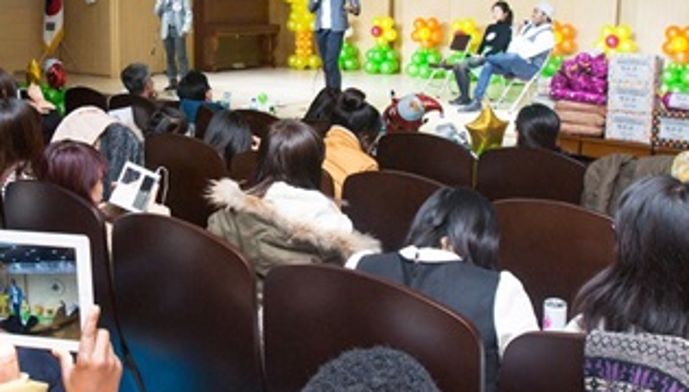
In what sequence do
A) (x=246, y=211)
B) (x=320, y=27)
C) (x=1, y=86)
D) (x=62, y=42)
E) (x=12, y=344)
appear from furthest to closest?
(x=62, y=42), (x=320, y=27), (x=1, y=86), (x=246, y=211), (x=12, y=344)

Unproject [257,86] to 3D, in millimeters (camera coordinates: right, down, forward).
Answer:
(-1205, -1501, 11559)

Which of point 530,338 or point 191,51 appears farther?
point 191,51

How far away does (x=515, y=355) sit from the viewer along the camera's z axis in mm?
1505

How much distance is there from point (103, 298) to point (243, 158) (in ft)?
4.85

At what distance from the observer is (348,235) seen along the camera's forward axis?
234cm

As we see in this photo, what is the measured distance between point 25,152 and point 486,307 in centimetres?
204

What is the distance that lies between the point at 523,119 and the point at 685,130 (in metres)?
1.80

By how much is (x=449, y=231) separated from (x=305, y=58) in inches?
475

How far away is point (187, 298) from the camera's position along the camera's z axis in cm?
203

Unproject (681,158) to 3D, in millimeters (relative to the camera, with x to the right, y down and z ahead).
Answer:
(1233, -139, 3344)

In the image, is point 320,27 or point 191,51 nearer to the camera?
point 320,27

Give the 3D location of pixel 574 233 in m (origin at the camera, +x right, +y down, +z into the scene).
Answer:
(0.66, 0.11, 2.61)

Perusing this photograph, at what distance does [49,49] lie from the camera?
12702 mm

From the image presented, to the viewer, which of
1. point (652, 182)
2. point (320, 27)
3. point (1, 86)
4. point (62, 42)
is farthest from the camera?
point (62, 42)

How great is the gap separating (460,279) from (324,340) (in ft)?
1.13

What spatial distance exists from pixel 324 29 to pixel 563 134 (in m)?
3.57

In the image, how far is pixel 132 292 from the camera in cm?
219

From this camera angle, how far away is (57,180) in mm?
2589

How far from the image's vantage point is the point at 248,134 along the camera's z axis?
4.07 m

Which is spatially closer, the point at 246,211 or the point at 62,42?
the point at 246,211

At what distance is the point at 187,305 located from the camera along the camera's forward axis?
2.04 m

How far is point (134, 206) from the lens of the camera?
8.69 ft
